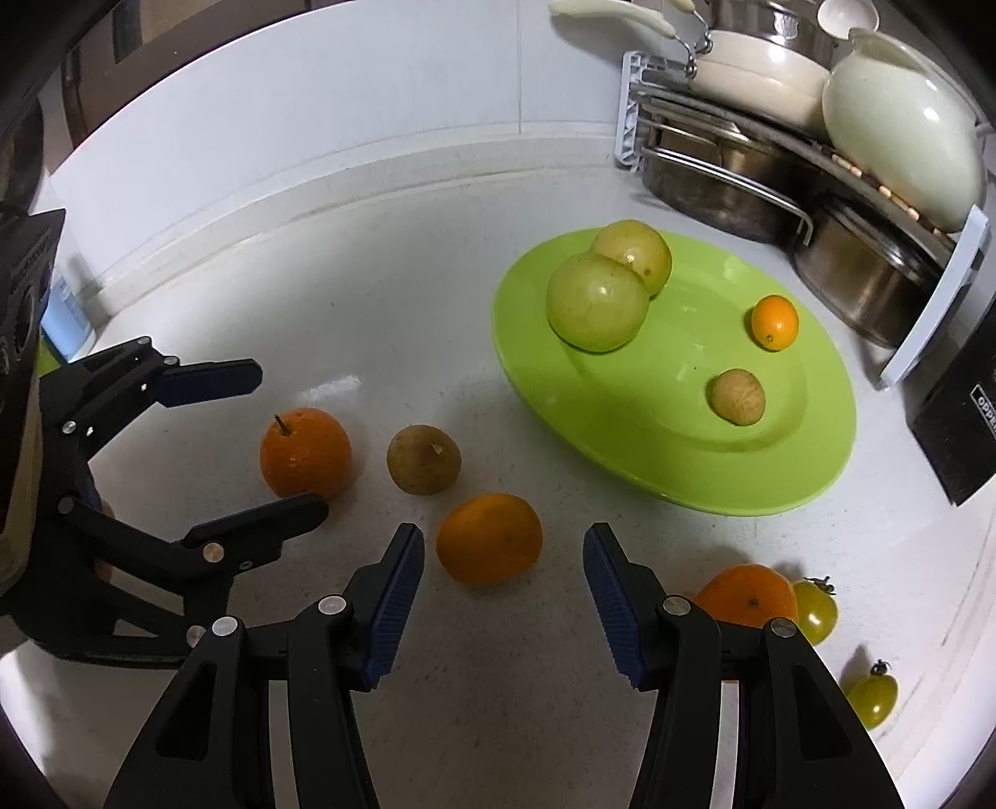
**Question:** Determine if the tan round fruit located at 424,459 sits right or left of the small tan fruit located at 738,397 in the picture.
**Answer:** left

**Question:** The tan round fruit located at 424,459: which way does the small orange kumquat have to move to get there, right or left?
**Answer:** left

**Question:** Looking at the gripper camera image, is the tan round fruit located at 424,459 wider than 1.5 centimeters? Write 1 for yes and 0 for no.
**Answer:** 1

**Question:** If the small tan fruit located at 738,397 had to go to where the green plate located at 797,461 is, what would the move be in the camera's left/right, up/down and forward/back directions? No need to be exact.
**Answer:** right by 3 centimeters; down by 3 centimeters; back by 1 centimeter

